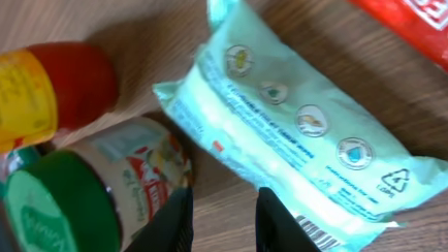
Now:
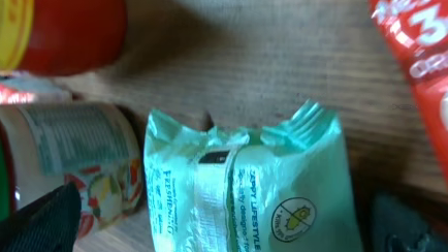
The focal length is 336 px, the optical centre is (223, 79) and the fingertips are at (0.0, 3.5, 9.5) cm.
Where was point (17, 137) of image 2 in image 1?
[84, 151]
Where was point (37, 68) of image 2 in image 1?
[71, 120]
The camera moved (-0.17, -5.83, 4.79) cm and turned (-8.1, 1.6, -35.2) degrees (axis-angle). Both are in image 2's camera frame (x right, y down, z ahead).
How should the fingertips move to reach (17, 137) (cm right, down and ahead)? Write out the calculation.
Match in image 1: (84, 151)
Lens distortion: small
Corrected for the turn = (84, 151) rotated by (8.1, -1.6, 35.2) degrees = (72, 10)
Shift in y = 10 - 137 = -127 px
Pixels from centre = 10 - 79 = -69 px
Depth = (focal length · move down - pixels from centre · move ahead) / shift = (336 · (-5.83) - (-69) · 4.79) / (-127) = (-1958.88 - (-330.51)) / (-127) = -1628.37 / (-127) = 12.8 cm
Right of the camera ≈ -8.0 cm
Down from the camera ≈ 2.2 cm
Offset = (right, down, depth) - fingertips = (-8.0, 2.2, 12.8) - (0.0, 3.5, 9.5) = (-8.0, -1.3, 3.3) cm
Between the fingers? no
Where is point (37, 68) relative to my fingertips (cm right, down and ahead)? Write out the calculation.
Match in image 1: (71, 120)
Lens distortion: small
Corrected for the turn = (71, 120) rotated by (8.1, -1.6, 35.2) degrees = (77, -25)
Shift in y = -25 - 68 = -93 px
Pixels from centre = -25 - 79 = -104 px
Depth = (focal length · move down - pixels from centre · move ahead) / shift = (336 · (-5.83) - (-104) · 4.79) / (-93) = (-1958.88 - (-498.16)) / (-93) = -1460.72 / (-93) = 15.7 cm
Right of the camera = (x - centre x) · depth / focal length = (37 - 223) · 15.7 / 336 = -8.7 cm
Down from the camera = (y - centre y) · depth / focal length = (68 - 79) · 15.7 / 336 = -0.5 cm
Offset = (right, down, depth) - fingertips = (-8.7, -0.5, 15.7) - (0.0, 3.5, 9.5) = (-8.7, -4.0, 6.2) cm
Between the fingers? no
